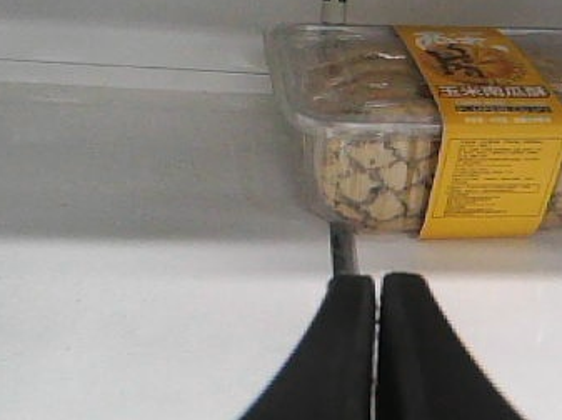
Should the hand be moved left or right to match up with the yellow label at (507,125)?
Right.
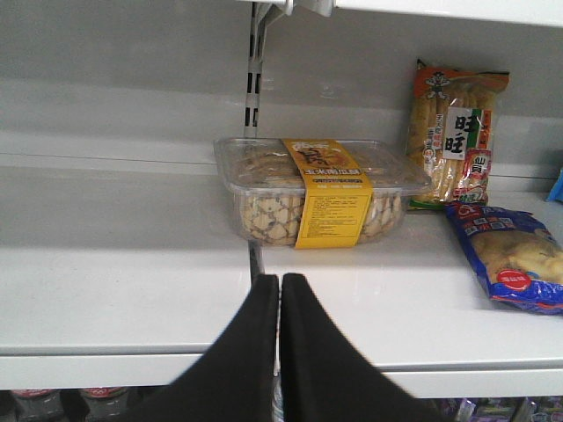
Should the hand be moved left or right to match up with the yellow label at (339,188)?
Right.
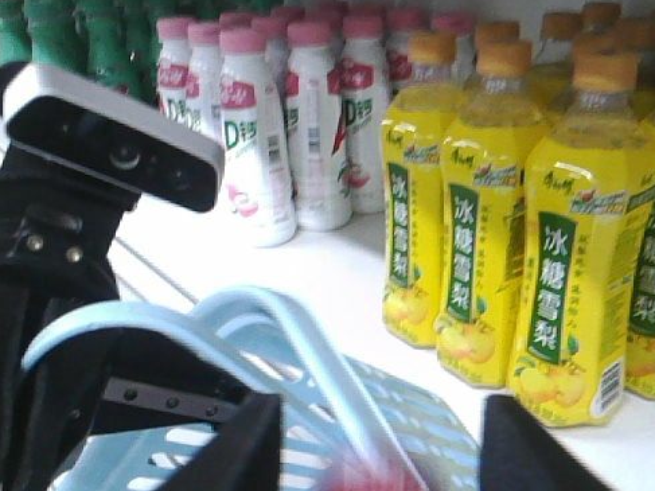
Should the hand be moved left or right to match up with the yellow label at (483,156)?
Right.
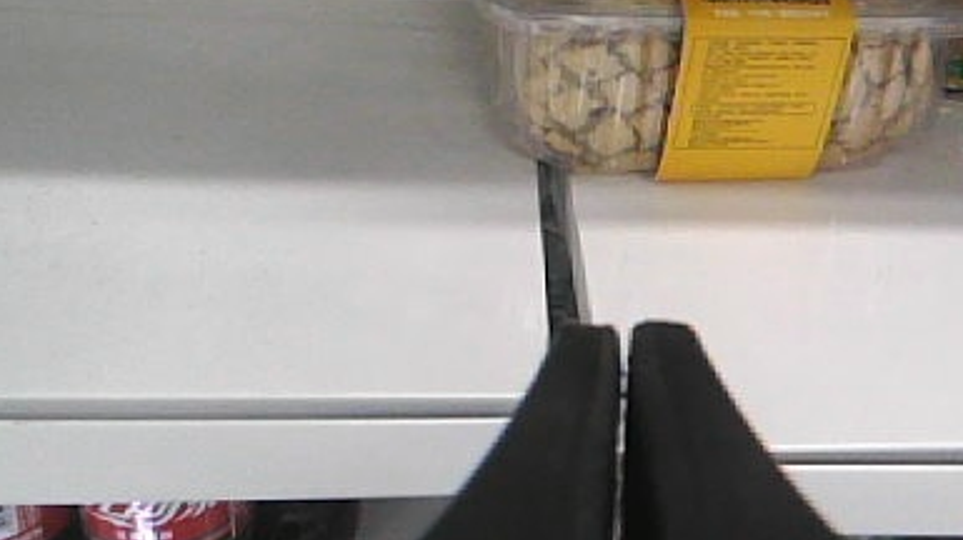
Should the hand be moved left or right to match up with the yellow label at (769,21)?
Right.
